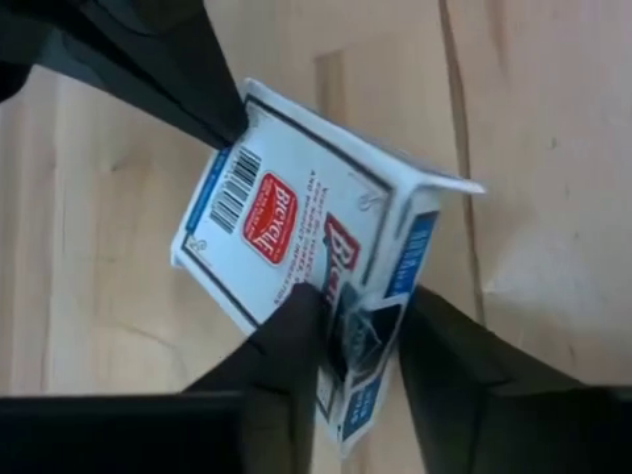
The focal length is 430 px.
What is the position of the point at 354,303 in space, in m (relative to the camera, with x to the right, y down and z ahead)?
(0.009, 0.015, 0.095)

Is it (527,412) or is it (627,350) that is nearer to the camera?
(527,412)

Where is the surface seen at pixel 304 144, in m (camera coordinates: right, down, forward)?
(-0.003, -0.024, 0.112)

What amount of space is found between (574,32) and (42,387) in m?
0.278

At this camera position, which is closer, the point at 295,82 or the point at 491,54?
the point at 491,54

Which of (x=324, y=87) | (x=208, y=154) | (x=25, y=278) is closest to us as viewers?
(x=324, y=87)

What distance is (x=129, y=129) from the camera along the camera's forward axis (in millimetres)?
198

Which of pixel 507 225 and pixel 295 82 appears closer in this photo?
pixel 507 225

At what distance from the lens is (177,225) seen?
176 millimetres

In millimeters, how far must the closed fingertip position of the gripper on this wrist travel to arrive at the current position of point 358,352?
16

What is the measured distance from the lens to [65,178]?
0.746 ft

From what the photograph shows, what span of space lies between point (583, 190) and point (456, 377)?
0.201 ft

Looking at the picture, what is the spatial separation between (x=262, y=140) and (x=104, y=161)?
120 mm

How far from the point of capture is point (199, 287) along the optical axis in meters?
0.168

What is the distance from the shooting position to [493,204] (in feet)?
0.360

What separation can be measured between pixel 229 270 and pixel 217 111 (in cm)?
4.7

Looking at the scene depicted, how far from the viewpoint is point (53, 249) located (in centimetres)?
23.1

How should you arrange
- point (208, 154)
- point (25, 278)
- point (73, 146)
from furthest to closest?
1. point (25, 278)
2. point (73, 146)
3. point (208, 154)

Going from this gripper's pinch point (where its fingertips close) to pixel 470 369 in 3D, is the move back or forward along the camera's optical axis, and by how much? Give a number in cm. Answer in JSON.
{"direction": "back", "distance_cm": 4.6}

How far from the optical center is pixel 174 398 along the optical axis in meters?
0.036

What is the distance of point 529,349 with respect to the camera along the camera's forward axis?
0.103m

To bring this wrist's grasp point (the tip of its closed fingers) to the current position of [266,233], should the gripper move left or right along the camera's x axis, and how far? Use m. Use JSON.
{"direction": "left", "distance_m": 0.026}

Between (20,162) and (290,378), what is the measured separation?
10.60 inches

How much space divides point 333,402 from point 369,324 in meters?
0.022

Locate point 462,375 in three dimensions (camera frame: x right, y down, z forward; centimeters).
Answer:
(2.2, 2.1, 6.5)

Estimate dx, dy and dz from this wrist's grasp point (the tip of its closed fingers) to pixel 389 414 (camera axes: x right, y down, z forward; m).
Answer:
(0.009, 0.032, 0.013)

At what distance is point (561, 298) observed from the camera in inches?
3.95
